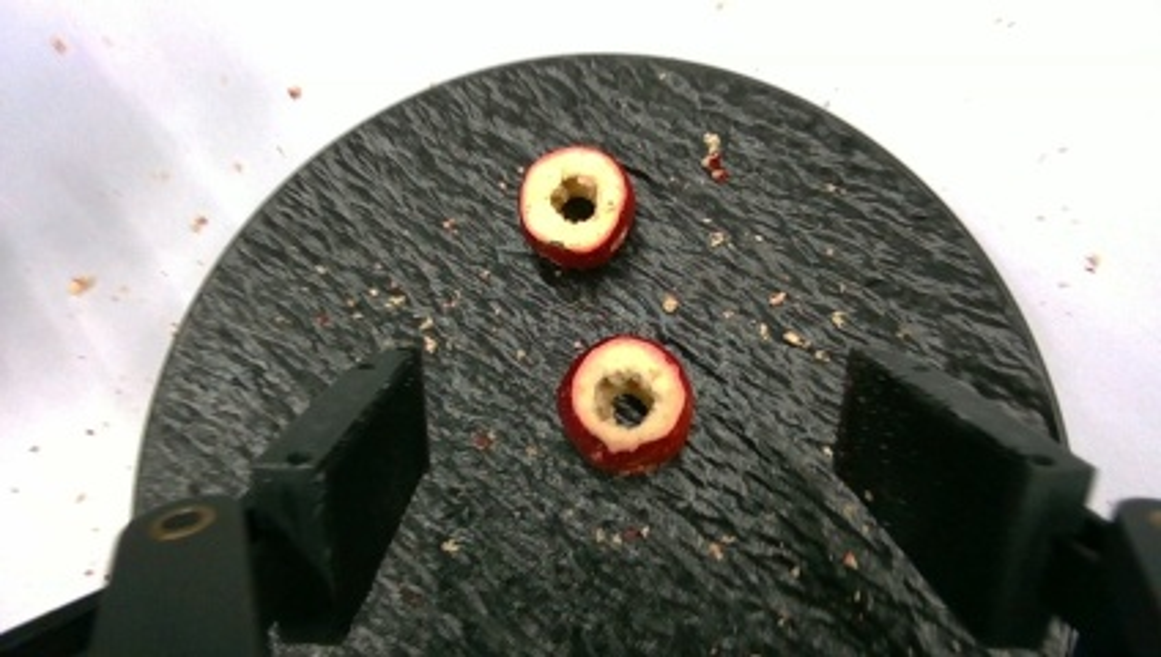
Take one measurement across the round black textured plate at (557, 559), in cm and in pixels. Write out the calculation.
True size ≈ 20.6 cm
Edges: (171, 355), (1036, 355)
Apparent size = 1036 - 171 = 865 px
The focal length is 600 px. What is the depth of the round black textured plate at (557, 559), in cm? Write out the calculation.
Depth = focal length × true size / apparent size = 600 × 20.6 / 865 = 14.3 cm
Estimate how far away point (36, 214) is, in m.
0.199
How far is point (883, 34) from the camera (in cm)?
18.2
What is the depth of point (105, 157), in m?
0.202
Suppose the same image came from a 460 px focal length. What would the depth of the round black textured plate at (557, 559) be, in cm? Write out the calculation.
Depth = focal length × true size / apparent size = 460 × 20.6 / 865 = 11.0 cm
